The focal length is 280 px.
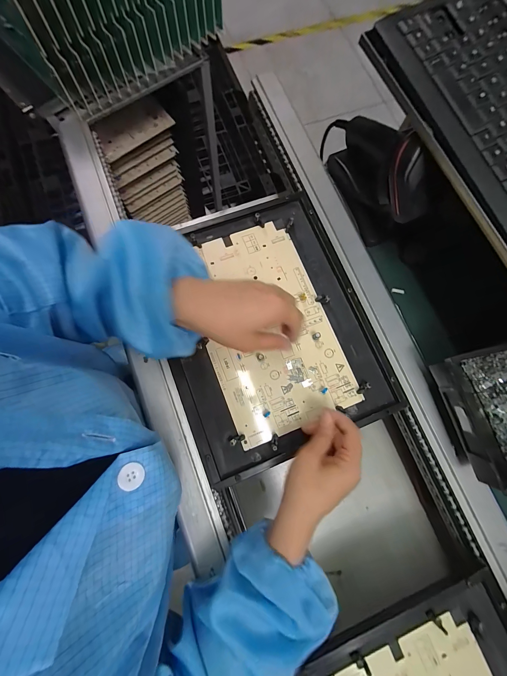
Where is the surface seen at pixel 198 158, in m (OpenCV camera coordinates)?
(-0.151, -0.493, 0.769)

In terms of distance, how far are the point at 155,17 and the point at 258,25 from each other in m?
1.29

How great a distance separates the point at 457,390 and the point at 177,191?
88.4 cm

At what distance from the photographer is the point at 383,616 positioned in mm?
325

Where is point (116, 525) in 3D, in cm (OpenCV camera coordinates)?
(-10.0, 13.7, 20.4)

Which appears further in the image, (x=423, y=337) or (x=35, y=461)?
(x=423, y=337)

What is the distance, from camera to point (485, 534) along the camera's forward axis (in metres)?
0.34

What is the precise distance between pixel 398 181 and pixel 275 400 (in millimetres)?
300

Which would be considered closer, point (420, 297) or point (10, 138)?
point (420, 297)

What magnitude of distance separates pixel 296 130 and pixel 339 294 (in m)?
0.29

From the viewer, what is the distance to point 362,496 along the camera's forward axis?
18.00 inches

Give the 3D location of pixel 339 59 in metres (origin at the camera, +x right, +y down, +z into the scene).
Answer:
(0.396, -1.281, 1.285)

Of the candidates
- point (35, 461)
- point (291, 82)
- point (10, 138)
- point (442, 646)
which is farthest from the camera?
point (291, 82)

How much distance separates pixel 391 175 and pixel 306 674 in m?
0.56

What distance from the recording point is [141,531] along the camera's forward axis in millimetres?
216

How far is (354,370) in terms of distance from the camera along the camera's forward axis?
15.23 inches

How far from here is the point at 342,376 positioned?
0.38 metres

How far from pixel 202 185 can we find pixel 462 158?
0.77 metres

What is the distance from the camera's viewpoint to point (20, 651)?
0.14 m

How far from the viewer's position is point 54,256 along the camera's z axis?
27.9 centimetres

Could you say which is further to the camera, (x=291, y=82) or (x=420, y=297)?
(x=291, y=82)

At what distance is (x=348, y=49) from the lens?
1273 mm

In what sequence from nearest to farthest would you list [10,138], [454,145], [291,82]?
[454,145]
[10,138]
[291,82]
